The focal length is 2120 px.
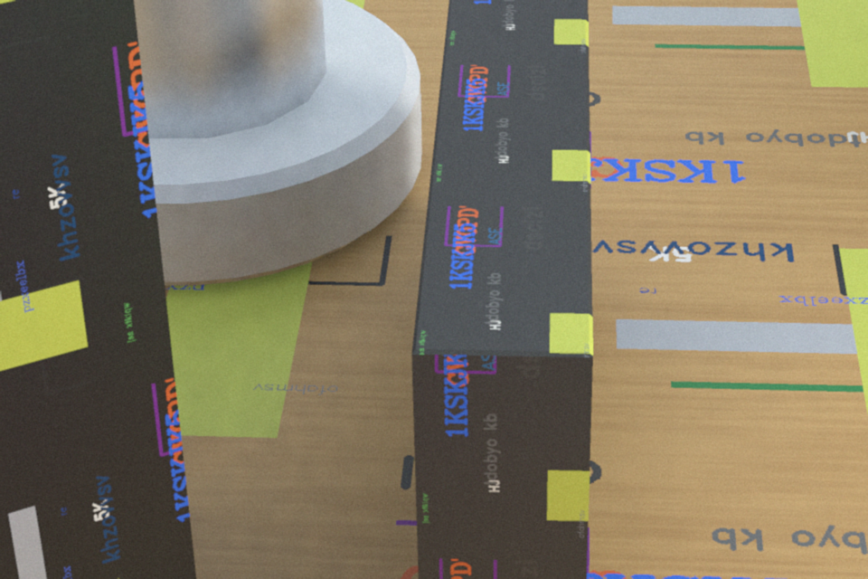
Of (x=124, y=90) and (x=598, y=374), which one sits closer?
(x=124, y=90)

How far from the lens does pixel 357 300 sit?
62.0 cm

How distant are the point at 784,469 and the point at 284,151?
0.576 ft

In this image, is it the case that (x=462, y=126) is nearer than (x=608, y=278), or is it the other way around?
(x=462, y=126)

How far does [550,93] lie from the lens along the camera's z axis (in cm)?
52.8

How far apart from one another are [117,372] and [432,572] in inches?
3.39

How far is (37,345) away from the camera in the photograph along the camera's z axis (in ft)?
1.405

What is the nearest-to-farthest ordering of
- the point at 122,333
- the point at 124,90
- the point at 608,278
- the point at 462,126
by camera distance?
the point at 124,90 → the point at 122,333 → the point at 462,126 → the point at 608,278

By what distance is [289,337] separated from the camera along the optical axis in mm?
605

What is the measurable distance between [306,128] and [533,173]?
15.2 centimetres

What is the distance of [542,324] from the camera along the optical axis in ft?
1.463

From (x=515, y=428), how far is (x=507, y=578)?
0.139 ft

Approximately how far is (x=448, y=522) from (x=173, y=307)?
18.0 centimetres

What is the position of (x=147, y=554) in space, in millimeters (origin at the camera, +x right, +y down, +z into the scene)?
(-63, 58, 470)

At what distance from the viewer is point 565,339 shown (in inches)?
17.37

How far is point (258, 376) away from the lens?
590 mm

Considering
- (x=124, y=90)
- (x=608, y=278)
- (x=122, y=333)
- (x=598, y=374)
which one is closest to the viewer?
(x=124, y=90)

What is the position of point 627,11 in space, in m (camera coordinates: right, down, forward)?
(0.070, -0.101, 0.770)

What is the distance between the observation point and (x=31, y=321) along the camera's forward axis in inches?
16.72

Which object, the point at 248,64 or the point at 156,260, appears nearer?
the point at 156,260

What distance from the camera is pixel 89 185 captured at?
41.5 cm

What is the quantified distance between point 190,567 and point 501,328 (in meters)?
0.093

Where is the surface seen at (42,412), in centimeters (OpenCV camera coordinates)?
(-8.1, 2.5, 43.7)
